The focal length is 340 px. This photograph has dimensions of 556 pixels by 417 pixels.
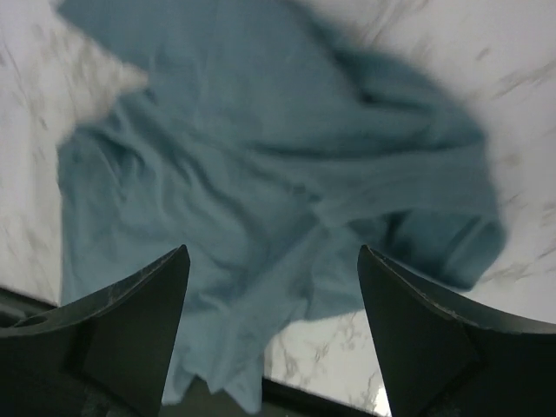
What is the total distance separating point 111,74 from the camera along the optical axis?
0.35 metres

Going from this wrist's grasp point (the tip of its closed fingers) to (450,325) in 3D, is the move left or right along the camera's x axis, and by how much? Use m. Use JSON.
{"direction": "right", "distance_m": 0.038}

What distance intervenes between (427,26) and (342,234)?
17.3cm

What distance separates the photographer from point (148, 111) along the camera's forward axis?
1.112 ft

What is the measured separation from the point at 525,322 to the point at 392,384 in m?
0.05

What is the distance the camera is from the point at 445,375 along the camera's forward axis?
0.07m

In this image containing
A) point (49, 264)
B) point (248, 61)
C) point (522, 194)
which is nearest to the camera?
point (522, 194)

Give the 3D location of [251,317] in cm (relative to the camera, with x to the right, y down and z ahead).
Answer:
(-2.3, 9.8, 30.9)

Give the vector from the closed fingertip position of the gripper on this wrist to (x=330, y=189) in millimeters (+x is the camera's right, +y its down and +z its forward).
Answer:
(46, -37, 127)

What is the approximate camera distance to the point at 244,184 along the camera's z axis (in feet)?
1.04

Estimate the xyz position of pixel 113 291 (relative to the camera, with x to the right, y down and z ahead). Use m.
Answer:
(-0.047, 0.024, 0.098)

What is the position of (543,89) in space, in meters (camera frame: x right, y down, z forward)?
(0.187, -0.084, 0.235)

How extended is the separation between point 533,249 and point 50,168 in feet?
1.60

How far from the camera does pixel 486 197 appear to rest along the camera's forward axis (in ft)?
0.80

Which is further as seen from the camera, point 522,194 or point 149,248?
point 149,248

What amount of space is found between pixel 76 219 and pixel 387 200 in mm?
348

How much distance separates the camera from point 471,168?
0.24 meters

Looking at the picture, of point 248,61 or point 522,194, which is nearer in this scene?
point 522,194

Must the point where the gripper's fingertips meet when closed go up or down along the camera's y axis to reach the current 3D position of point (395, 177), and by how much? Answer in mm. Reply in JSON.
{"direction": "up", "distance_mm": 44}

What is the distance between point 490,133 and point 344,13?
0.477ft

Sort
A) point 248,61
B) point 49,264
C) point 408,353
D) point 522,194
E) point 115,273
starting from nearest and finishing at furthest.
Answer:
point 408,353 → point 522,194 → point 248,61 → point 115,273 → point 49,264

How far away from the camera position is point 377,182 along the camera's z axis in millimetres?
255

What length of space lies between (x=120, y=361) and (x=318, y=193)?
0.725 ft

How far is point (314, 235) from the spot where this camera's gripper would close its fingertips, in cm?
15.8

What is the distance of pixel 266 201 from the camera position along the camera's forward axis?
0.31 m

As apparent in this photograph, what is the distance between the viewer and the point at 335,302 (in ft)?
1.01
